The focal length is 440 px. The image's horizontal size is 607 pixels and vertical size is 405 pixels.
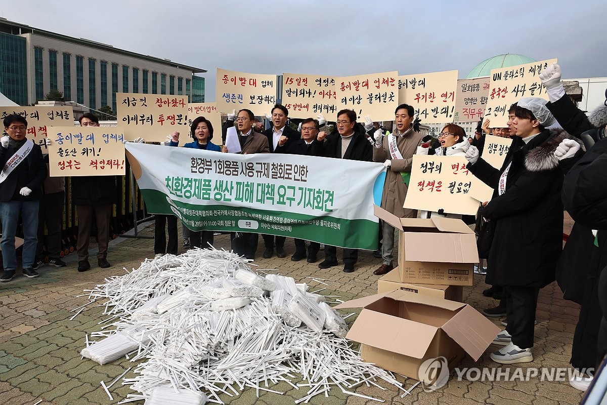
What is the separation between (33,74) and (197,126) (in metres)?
84.3

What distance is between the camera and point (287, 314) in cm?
377

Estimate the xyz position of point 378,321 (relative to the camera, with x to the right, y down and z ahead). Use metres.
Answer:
(0.55, 0.88, 3.29)

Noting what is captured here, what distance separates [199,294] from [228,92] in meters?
4.46

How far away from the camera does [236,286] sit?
12.8ft

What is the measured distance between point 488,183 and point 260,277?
7.71ft

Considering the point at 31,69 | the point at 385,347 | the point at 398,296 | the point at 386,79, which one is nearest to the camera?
the point at 385,347

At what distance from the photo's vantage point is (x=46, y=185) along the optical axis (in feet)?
20.7

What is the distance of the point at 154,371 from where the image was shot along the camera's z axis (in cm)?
323

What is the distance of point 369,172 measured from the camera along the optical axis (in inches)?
232

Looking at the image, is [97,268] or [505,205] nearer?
[505,205]

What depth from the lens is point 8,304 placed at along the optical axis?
484 cm

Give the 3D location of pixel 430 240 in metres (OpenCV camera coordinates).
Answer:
(1.14, 0.34, 3.97)

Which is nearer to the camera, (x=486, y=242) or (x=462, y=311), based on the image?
(x=462, y=311)

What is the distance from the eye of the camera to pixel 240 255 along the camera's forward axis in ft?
21.8

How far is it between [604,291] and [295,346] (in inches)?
92.2

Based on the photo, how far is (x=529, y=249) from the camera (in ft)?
11.4

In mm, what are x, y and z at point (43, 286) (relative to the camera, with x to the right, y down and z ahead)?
(-3203, 1030, 5445)

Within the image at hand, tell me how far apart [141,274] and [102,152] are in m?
2.15

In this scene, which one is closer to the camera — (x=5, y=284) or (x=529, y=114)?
(x=529, y=114)

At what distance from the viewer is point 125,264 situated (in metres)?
6.42

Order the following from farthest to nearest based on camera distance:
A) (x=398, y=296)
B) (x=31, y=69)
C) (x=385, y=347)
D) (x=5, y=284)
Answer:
(x=31, y=69)
(x=5, y=284)
(x=398, y=296)
(x=385, y=347)

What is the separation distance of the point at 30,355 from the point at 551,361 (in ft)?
14.3
